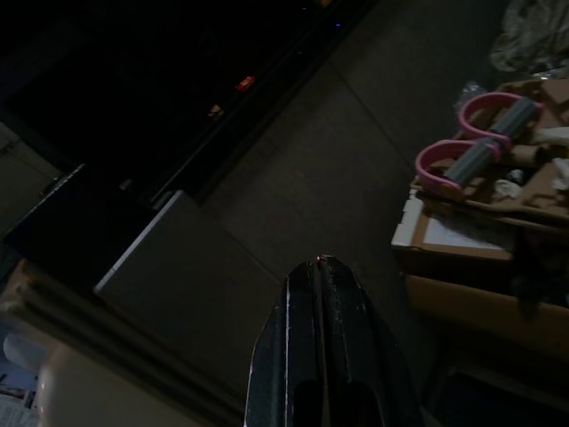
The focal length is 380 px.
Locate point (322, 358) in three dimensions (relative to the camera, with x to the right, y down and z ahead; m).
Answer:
(0.008, 0.031, 0.080)

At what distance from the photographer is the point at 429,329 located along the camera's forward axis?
86.8cm

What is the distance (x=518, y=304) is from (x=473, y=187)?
0.204m

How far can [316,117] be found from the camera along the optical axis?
0.777m

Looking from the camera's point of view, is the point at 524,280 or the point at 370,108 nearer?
the point at 524,280

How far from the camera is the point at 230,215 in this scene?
0.656m

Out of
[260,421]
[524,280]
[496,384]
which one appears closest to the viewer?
[260,421]

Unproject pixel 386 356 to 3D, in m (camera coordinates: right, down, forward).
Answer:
(0.020, 0.028, 0.073)

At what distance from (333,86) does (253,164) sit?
0.274m

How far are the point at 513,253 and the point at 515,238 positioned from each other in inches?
1.01

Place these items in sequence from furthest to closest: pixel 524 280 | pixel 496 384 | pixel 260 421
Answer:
pixel 496 384 → pixel 524 280 → pixel 260 421

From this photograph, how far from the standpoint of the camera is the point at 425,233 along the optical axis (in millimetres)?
736

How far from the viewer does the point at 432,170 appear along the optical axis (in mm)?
712

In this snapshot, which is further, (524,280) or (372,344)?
(524,280)

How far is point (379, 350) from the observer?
7.4cm

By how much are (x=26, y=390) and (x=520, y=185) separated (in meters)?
0.793

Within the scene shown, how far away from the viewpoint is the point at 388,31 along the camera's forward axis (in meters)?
0.890

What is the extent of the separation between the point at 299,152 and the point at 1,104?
505mm

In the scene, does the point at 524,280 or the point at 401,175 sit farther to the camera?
the point at 401,175

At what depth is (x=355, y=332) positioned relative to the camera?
3.03 inches

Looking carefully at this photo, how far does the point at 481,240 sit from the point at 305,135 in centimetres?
38.4

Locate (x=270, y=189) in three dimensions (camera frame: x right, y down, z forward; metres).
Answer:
(-0.027, -0.046, 0.704)

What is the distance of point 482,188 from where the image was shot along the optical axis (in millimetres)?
657
